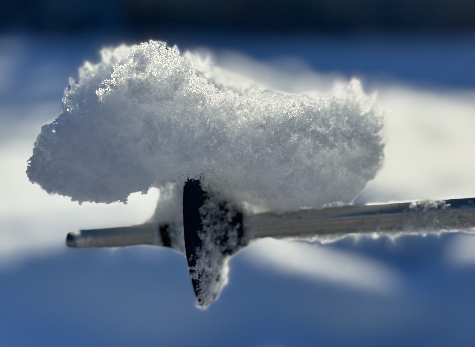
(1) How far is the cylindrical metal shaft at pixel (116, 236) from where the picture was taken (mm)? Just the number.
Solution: 253
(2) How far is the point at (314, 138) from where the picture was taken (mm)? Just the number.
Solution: 234
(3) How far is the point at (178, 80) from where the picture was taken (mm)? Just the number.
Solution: 235
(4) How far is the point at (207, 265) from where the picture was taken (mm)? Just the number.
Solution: 256
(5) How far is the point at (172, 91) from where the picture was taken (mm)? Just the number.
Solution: 235
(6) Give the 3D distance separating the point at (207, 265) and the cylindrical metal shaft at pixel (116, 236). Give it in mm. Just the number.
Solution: 44
